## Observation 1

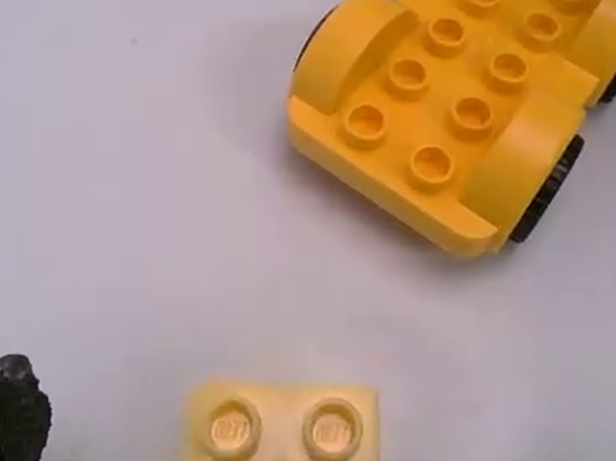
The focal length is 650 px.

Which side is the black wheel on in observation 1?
Right.
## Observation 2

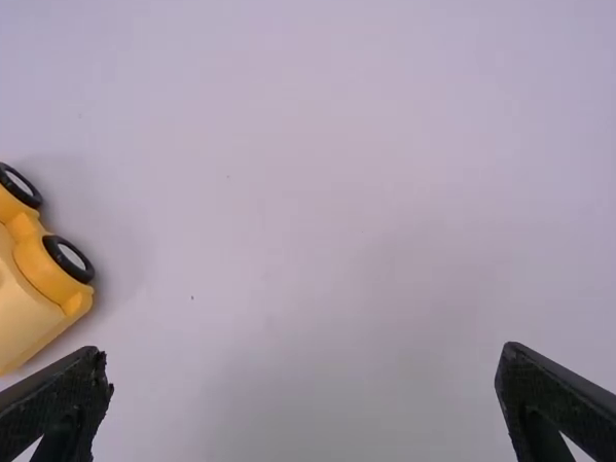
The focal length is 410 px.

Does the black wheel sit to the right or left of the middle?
Left.
